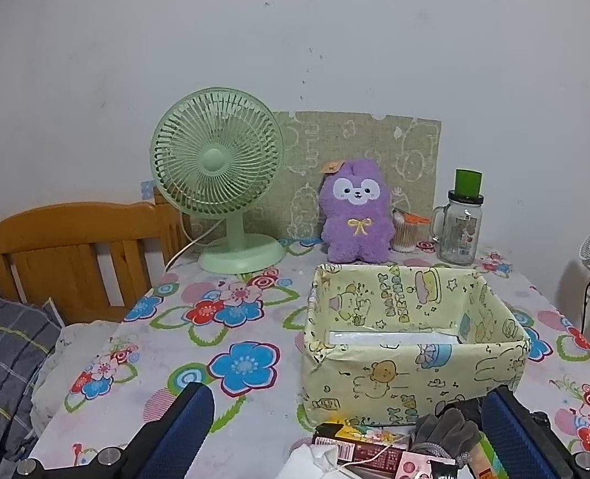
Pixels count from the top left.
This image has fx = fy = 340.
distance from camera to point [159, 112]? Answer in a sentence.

From the viewpoint of this photo, point [159, 112] is 0.699 metres away.

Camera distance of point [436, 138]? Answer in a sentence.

Measured from the camera, point [436, 138] is 0.680 metres away.

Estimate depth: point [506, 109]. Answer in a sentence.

From the lens, point [506, 109] is about 0.634 metres away.

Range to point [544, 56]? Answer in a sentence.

Point [544, 56] sits 0.572 metres from the camera.

